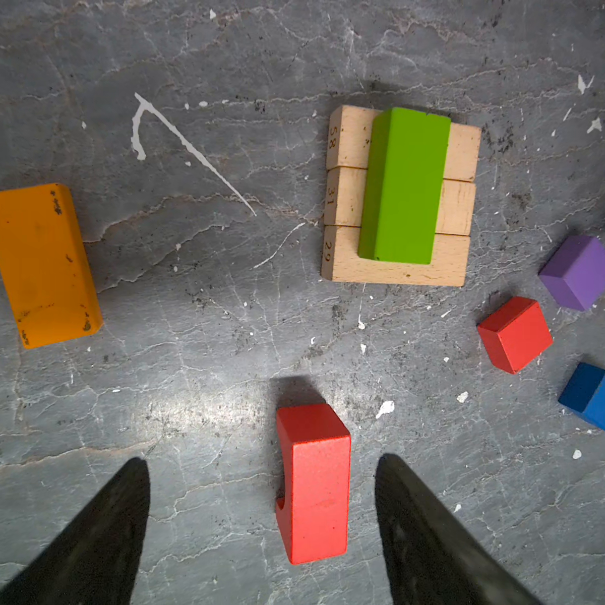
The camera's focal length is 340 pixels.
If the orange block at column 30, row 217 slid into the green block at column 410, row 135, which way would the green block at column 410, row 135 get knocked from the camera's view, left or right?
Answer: Right
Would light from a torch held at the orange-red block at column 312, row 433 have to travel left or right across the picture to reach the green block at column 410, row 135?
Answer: Right
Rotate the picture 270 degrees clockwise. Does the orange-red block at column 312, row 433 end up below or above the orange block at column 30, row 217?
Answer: Above
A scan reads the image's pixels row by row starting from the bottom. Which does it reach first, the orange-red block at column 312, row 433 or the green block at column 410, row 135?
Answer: The orange-red block
